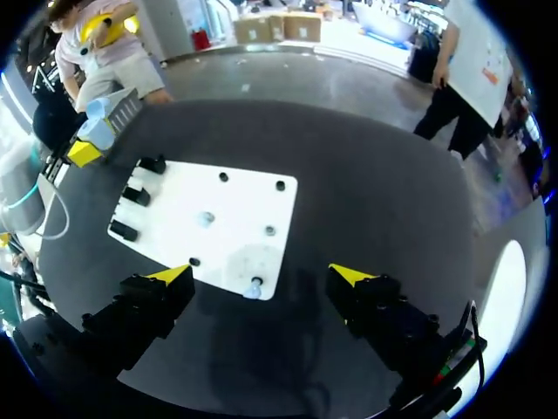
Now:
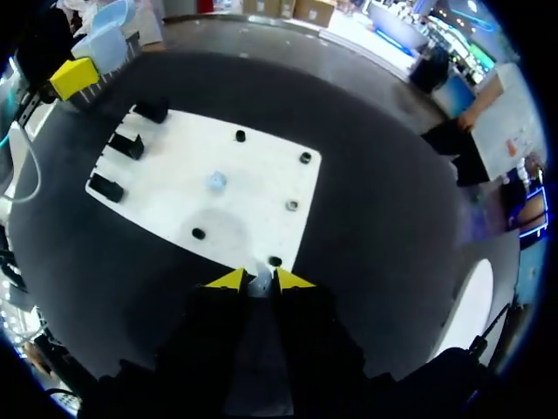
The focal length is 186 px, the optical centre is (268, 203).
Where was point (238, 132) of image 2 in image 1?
[221, 174]
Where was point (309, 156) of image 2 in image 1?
[282, 184]
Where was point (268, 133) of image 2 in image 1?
[248, 170]
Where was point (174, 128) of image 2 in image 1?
[172, 177]
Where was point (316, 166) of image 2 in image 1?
[293, 191]
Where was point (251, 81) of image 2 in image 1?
[232, 122]
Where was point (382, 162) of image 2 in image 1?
[366, 171]
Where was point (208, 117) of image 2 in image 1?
[198, 163]
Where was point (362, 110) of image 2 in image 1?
[341, 123]
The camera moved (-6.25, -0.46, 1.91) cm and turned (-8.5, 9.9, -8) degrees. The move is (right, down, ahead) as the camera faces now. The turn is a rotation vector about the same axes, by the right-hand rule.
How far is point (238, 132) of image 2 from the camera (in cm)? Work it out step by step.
Same point in image 1: (221, 174)
Lens distortion: small
Without the rotation = (221, 174) rotated by (8.5, -9.9, 8) degrees = (189, 133)
Disparity in x = 189 − 238 = -49 px
Pixels from centre = 189 − 268 = -79 px
Depth = (focal length × move right − pixels from centre × move ahead) / disparity = (186 × (-6.25) − (-79) × 1.91) / (-49) = (-1162.5 − (-150.89)) / (-49) = -1011.61 / (-49) = 20.6 cm
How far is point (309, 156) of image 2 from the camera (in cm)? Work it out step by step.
Same point in image 1: (282, 184)
Lens distortion: small
Without the rotation = (282, 184) rotated by (8.5, -9.9, 8) degrees = (254, 155)
Disparity in x = 254 − 309 = -55 px
Pixels from centre = 254 − 268 = -14 px
Depth = (focal length × move right − pixels from centre × move ahead) / disparity = (186 × (-6.25) − (-14) × 1.91) / (-55) = (-1162.5 − (-26.74)) / (-55) = -1135.76 / (-55) = 20.7 cm
